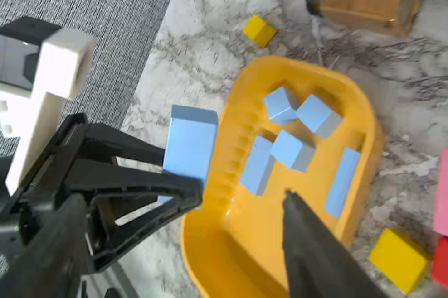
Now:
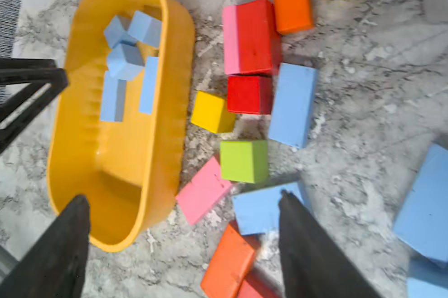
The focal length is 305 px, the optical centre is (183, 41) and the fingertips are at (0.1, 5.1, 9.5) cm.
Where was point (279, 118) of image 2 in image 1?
out of view
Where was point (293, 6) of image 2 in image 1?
out of view
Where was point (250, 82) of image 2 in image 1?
out of view
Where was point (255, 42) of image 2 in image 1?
out of view
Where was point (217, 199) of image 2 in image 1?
out of view
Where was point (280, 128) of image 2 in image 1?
out of view
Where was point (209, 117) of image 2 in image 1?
[397, 269]
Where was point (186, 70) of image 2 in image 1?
[365, 189]
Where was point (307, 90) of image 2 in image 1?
out of view
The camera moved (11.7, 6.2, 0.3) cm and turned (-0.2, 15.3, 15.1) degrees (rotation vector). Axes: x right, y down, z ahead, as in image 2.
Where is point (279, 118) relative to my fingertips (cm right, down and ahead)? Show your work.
Match in image 1: out of view, so can't triangulate
Depth by eye ≈ 25.5 cm
Right of the camera ≈ 8.0 cm
Down from the camera ≈ 6.0 cm
Offset = (right, down, depth) − fingertips = (8.0, 6.0, 25.5) − (0.1, 5.1, 9.5) = (7.9, 0.9, 16.0) cm
Is that point where the fingertips would close? no
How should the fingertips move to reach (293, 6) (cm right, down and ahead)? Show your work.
Match in image 1: out of view, so can't triangulate
Depth by eye ≈ 26.7 cm
Right of the camera ≈ 9.6 cm
Down from the camera ≈ -2.8 cm
Offset = (right, down, depth) − fingertips = (9.6, -2.8, 26.7) − (0.1, 5.1, 9.5) = (9.5, -7.9, 17.2) cm
Is that point where the fingertips would close? no
